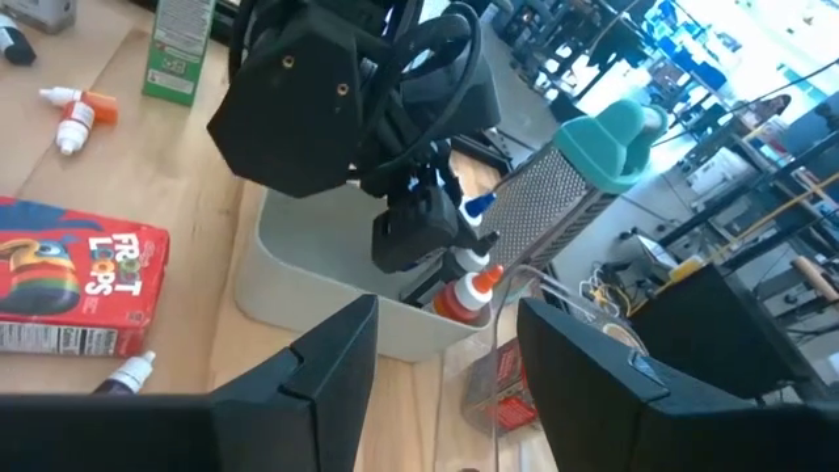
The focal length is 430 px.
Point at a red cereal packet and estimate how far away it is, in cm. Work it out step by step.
Location: (83, 261)
Edges: (77, 354), (84, 214)
Span in the image = sqrt((84 - 77)^2 + (354 - 214)^2) = 140 px
Actual span ≈ 8.2 cm
Distance = focal length * actual span / span in the image = 430 * 8.2 / 140 = 25.2 cm
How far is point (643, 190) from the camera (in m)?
4.137
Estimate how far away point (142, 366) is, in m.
0.247
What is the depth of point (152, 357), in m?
0.258
